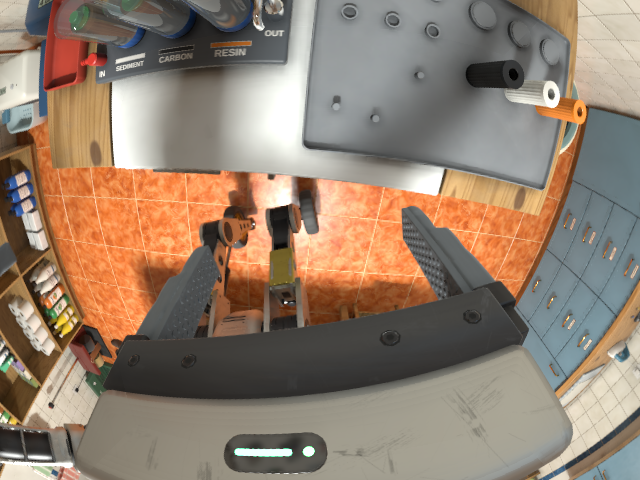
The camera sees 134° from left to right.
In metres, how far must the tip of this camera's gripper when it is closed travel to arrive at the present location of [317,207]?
1.219

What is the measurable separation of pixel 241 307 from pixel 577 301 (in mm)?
2159

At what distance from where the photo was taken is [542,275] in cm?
146.6

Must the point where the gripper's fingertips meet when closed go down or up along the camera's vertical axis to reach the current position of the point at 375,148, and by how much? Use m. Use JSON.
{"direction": "up", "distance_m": 0.143}

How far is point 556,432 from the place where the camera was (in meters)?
0.026

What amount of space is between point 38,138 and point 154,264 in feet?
4.070

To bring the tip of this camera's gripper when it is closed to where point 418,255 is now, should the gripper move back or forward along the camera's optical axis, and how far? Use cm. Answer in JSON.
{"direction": "back", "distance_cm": 2.8}

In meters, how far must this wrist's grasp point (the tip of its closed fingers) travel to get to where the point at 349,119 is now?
0.296

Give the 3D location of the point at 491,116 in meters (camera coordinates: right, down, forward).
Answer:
(0.296, -0.213, 0.374)

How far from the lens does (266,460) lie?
36mm

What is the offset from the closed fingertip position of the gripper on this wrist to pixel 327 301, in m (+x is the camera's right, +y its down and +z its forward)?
(0.055, 0.379, 1.507)

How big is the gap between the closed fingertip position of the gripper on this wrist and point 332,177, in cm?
29.4

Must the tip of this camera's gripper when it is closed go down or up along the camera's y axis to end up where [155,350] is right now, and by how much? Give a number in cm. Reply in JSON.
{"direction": "down", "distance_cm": 3.1}

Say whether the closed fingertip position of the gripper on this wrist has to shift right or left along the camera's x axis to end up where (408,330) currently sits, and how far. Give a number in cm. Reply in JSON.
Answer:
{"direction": "right", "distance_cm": 2.9}

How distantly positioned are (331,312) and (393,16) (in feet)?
5.304

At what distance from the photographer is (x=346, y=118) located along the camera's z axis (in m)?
0.379

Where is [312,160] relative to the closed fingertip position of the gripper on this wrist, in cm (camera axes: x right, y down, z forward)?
(-0.3, -12.5, 26.1)

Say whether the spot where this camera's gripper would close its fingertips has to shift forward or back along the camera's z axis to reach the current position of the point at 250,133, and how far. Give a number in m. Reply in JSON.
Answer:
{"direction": "forward", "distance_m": 0.235}

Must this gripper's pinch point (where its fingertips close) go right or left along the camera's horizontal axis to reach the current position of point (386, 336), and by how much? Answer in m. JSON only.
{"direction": "right", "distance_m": 0.023}

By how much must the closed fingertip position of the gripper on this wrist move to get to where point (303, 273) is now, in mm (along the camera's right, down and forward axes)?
(-86, 190, 1397)
